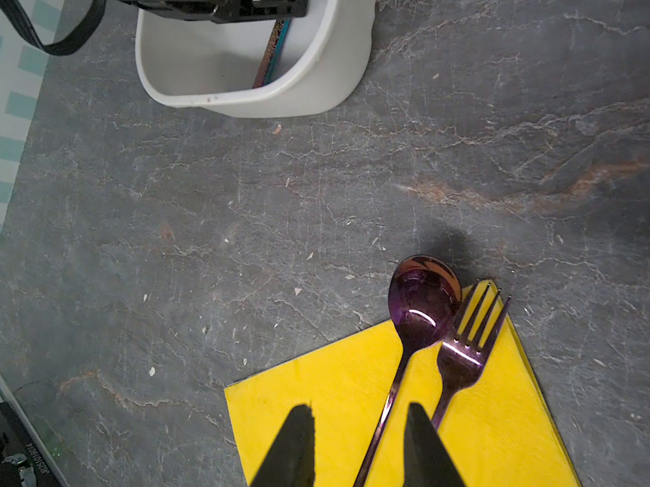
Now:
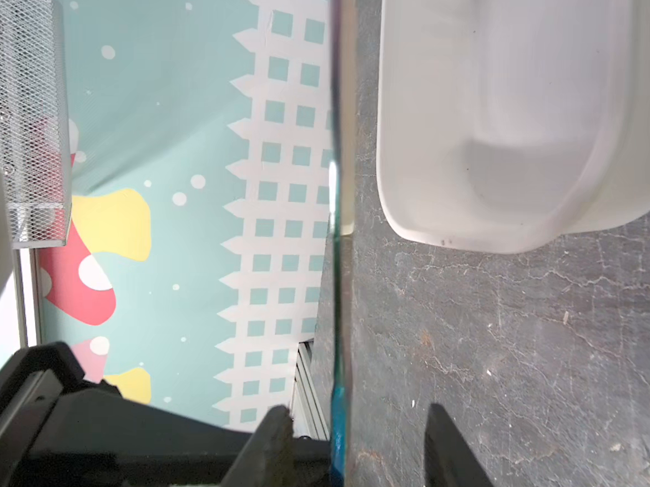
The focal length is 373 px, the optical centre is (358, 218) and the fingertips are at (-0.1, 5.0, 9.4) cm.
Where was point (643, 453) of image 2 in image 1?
[324, 253]
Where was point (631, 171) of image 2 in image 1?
[332, 66]
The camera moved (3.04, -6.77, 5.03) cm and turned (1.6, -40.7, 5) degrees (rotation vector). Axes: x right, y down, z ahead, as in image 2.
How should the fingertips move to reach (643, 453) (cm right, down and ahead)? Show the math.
Match in image 1: (324, 253)
Lens distortion: small
Without the rotation = (324, 253) rotated by (-1.6, 40.7, -5) degrees = (629, 263)
Shift in y = 263 − 453 = -190 px
Pixels from centre = 263 − 218 = 45 px
Depth = (focal length × move down − pixels from centre × move ahead) / shift = (373 × (-6.77) − 45 × 5.03) / (-190) = (-2525.21 − 226.35) / (-190) = -2751.56 / (-190) = 14.5 cm
Right of the camera ≈ 11.1 cm
Down from the camera ≈ 8.6 cm
Offset = (right, down, depth) − fingertips = (11.1, 8.6, 14.5) − (-0.1, 5.0, 9.4) = (11.2, 3.6, 5.1) cm
If I closed now, would that point be between the fingertips? no
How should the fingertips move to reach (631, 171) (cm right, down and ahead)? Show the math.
Match in image 1: (332, 66)
Lens distortion: small, but non-square pixels can throw off triangulation
Estimated depth ≈ 11.4 cm
Right of the camera = (x − centre x) × depth / focal length = (631 − 358) × 11.4 / 373 = 8.3 cm
Down from the camera = (y − centre y) × depth / focal length = (171 − 218) × 11.4 / 373 = -1.4 cm
Offset = (right, down, depth) − fingertips = (8.3, -1.4, 11.4) − (-0.1, 5.0, 9.4) = (8.4, -6.4, 2.0) cm
If I closed now, would that point be between the fingertips? no
